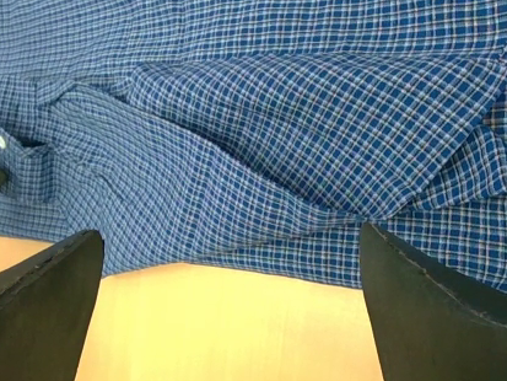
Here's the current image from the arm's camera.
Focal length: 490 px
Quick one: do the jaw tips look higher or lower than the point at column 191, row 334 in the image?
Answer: higher
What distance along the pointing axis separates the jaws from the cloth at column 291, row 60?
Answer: 0.140 m
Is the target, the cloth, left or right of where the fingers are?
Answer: right
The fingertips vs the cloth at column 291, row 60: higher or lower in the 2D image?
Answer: lower
